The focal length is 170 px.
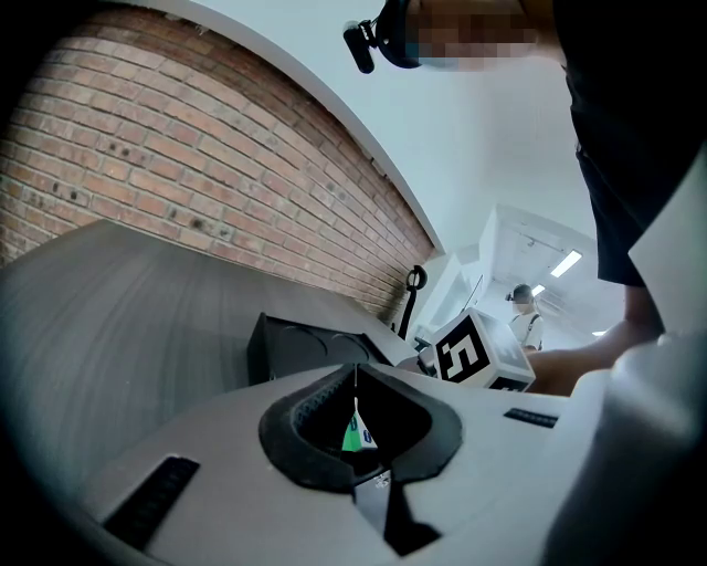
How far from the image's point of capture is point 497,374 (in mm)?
85

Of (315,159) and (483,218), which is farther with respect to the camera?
(483,218)

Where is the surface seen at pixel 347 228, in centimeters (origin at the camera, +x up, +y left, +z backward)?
(26.4, 3.4, -78.3)

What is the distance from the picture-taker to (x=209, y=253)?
0.462 m

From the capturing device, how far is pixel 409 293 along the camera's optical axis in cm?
141.4

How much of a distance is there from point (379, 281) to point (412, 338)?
26.09 inches

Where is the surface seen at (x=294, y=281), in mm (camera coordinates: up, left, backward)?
(6, 272, -730)

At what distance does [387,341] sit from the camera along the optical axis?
0.655 metres

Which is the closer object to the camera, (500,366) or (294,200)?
(500,366)

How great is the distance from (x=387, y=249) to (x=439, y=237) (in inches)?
16.77

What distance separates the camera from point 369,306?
118.5 cm

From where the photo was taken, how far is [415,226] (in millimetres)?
1115

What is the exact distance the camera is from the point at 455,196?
101.7 cm

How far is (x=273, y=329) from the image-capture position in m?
0.237

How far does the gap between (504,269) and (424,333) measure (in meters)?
4.365

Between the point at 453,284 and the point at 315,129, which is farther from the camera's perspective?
the point at 453,284

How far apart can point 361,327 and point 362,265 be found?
42.4cm
